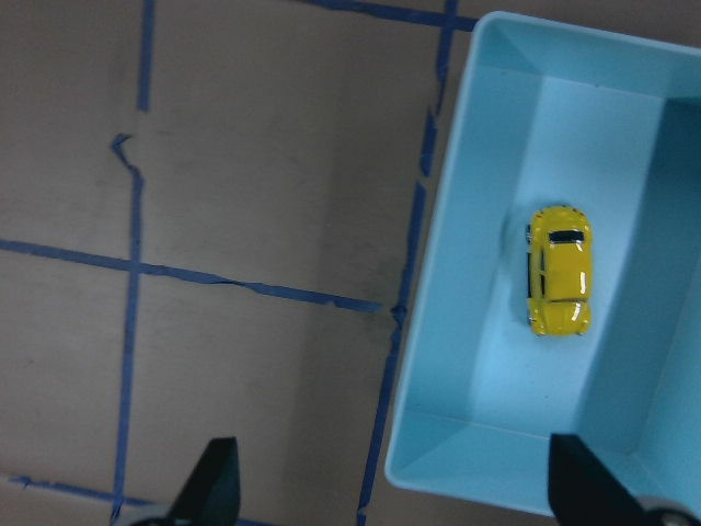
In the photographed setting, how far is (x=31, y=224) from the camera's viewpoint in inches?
17.49

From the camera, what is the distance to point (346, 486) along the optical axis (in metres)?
0.48

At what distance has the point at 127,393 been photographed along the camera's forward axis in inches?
18.57

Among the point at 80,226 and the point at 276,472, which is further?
the point at 276,472

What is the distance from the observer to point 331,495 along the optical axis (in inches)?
18.88

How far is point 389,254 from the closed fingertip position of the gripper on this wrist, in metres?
0.28

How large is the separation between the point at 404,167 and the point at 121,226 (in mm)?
250

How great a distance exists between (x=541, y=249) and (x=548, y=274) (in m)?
0.02

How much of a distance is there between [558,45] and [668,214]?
7.02 inches

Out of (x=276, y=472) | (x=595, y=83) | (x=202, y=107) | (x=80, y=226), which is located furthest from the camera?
(x=276, y=472)

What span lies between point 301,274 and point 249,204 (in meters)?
0.07

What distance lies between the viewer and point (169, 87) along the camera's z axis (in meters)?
0.41

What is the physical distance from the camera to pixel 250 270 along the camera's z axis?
0.44 metres

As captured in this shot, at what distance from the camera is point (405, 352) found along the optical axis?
17.46 inches

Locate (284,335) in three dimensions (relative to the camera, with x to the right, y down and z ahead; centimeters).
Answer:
(-6.5, 6.8, 45.0)

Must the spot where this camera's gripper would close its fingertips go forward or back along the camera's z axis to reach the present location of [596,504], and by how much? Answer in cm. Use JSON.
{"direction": "back", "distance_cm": 4.3}

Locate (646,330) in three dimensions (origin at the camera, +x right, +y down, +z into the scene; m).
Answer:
(0.244, 0.060, 0.426)

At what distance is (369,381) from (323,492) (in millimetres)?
122

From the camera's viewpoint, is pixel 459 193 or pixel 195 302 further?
pixel 195 302

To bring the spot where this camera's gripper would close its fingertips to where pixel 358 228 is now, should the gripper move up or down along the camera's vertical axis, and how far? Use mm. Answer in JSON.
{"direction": "up", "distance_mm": 86}

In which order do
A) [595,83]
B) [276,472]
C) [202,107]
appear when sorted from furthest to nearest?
1. [276,472]
2. [202,107]
3. [595,83]

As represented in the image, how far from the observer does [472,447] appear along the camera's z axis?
419 millimetres

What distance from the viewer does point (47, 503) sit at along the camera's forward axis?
1.650 feet

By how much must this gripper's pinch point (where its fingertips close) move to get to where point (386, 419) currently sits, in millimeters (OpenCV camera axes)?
(15, 85, 300)

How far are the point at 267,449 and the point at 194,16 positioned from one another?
0.38 metres

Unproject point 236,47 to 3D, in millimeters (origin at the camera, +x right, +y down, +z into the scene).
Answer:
(-96, -168, 402)
